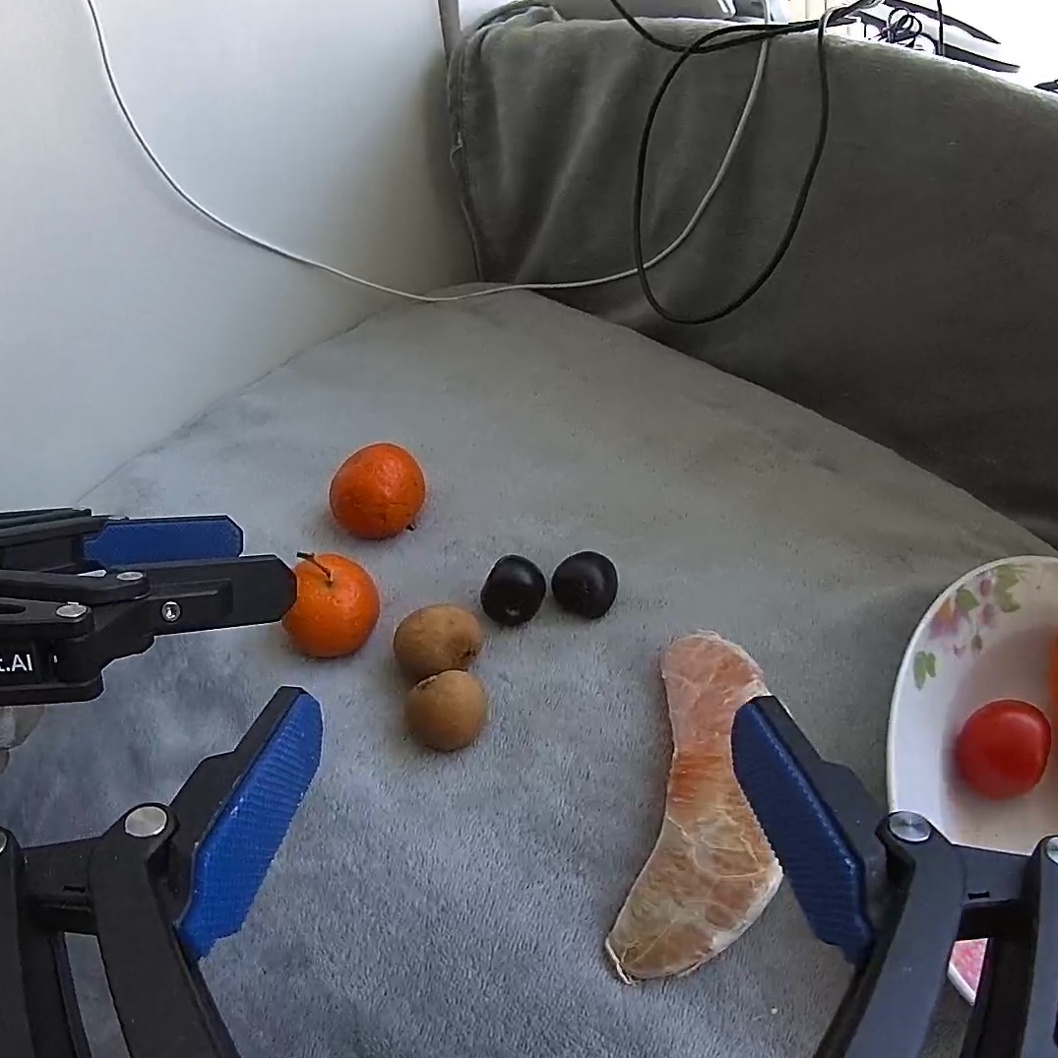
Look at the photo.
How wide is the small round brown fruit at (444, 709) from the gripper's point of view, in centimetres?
2.5
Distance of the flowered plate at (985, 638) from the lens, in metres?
0.162
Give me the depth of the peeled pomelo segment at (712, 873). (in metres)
0.131
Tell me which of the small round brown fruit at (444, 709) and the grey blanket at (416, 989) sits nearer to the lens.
grey blanket
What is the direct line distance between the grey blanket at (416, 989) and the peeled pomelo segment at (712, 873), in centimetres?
8.4
